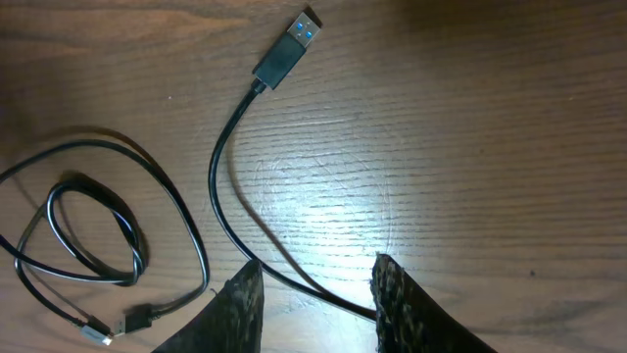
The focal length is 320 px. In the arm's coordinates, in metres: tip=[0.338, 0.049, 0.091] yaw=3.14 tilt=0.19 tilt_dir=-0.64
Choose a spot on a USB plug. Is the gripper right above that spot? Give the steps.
USB plug: pixel (288, 49)
Going straight down, the gripper lands at: (338, 181)
Error right in the picture: about -0.027 m
Error up in the picture: about 0.073 m
Picture right, in the arm's axes = (cos(yaw), sin(yaw)) = (cos(3.14), sin(3.14)) = (-1.000, 0.002)
Picture up, in the arm's axes = (-sin(yaw), cos(yaw)) = (-0.002, -1.000)
Move = error right * picture right + error up * picture up = -0.027 * (-1.000, 0.002) + 0.073 * (-0.002, -1.000) = (0.027, -0.073) m
Target = tip + move = (0.338, 0.049) + (0.027, -0.073) = (0.365, -0.024) m
Distance to move = sqrt(0.027^2 + (-0.073)^2) = 0.078 m
Lined up (within 0.02 m)? 0.078 >= 0.02, so no
